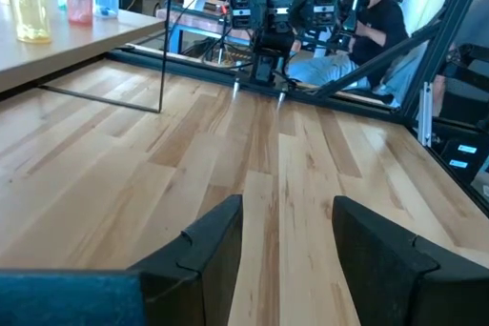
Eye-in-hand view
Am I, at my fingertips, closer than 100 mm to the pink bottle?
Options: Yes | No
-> No
